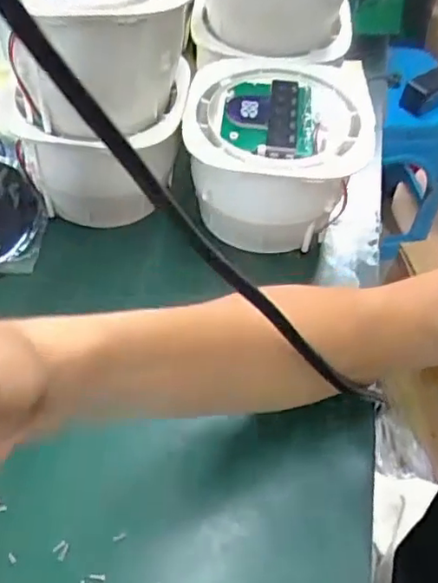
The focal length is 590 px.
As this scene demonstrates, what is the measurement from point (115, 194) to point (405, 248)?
0.82 metres

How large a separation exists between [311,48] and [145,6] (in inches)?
8.60

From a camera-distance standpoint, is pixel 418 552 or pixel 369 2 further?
pixel 369 2

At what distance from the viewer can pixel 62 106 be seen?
0.40 m

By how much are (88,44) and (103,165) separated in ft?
0.29

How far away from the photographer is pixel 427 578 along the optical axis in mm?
451

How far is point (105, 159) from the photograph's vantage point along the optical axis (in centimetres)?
42.6

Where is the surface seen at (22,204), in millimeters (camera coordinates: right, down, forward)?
(-169, -74, 500)

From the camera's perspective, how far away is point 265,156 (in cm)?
42.3

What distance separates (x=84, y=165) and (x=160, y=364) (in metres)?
0.24

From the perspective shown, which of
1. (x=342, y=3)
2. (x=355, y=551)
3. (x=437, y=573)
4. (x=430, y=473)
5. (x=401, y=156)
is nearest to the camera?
(x=355, y=551)

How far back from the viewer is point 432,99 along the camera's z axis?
1.18 m

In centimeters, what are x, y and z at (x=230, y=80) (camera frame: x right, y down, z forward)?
(0.8, -16.9, 48.1)

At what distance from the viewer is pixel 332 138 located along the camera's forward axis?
17.44 inches

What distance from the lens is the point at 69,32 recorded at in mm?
356

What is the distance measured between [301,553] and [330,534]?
0.02 metres

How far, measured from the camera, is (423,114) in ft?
3.89

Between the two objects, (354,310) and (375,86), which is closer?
(354,310)

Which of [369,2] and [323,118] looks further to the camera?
[369,2]

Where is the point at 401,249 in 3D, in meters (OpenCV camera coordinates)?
(0.349, -0.080, 1.166)

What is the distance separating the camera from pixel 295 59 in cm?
50.0

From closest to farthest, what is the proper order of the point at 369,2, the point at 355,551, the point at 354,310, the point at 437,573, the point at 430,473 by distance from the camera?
the point at 354,310, the point at 355,551, the point at 437,573, the point at 369,2, the point at 430,473

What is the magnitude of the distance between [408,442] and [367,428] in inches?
32.24
